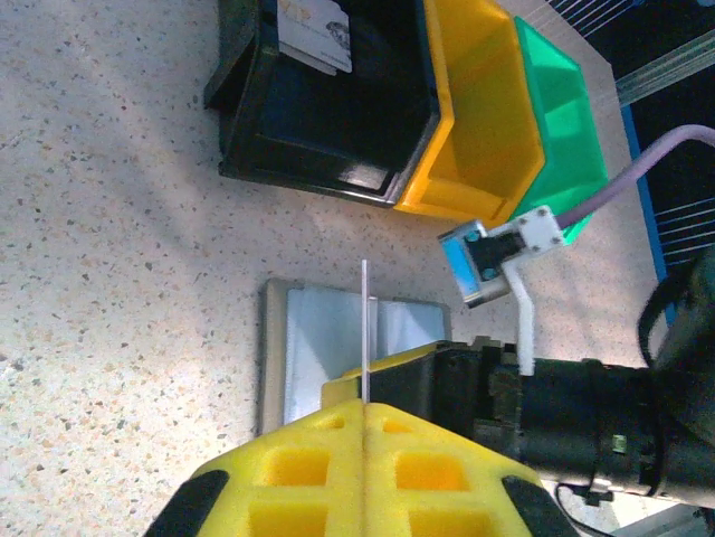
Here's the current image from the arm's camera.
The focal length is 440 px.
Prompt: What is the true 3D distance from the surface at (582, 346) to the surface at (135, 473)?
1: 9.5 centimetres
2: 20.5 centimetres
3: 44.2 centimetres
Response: 3

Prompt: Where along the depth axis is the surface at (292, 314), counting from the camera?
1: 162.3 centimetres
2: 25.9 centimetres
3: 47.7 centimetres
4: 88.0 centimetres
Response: 2

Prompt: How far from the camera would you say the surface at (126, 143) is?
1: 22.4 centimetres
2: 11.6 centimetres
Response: 1

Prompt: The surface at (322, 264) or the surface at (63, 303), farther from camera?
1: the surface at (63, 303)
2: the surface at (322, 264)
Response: 2

